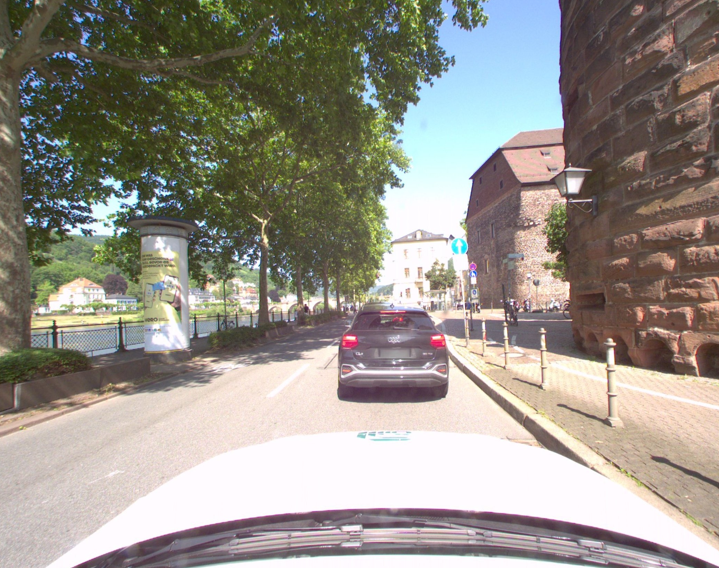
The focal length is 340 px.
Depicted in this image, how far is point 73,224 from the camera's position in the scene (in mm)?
13151

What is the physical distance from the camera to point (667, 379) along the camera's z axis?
458cm

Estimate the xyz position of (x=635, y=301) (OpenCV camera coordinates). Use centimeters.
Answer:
(479, 30, 553)

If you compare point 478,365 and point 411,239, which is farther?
point 411,239

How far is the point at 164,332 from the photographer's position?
1027 cm

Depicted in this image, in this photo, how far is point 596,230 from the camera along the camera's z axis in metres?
6.33

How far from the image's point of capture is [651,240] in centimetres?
521

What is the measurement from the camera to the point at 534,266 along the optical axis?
3756cm

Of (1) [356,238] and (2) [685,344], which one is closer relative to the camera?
(2) [685,344]

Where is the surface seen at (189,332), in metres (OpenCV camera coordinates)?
(-5.40, 1.57, 11.01)

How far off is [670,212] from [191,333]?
39.5 ft

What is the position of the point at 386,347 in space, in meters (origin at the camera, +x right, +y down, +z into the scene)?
(0.42, 0.95, 5.01)

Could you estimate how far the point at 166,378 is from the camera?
27.3 ft

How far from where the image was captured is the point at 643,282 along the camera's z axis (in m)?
5.35

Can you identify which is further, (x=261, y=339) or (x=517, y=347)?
(x=261, y=339)

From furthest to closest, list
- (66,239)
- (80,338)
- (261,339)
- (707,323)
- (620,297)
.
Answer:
(261,339)
(66,239)
(80,338)
(620,297)
(707,323)

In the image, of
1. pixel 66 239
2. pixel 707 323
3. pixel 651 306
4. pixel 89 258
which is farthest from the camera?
pixel 89 258

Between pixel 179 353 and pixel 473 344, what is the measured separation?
8.83 meters

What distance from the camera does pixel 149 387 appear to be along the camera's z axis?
7490mm

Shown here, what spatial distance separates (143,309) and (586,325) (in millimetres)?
11795

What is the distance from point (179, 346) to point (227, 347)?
2373mm

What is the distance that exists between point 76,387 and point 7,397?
1161 mm

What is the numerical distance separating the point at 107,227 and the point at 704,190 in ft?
80.2
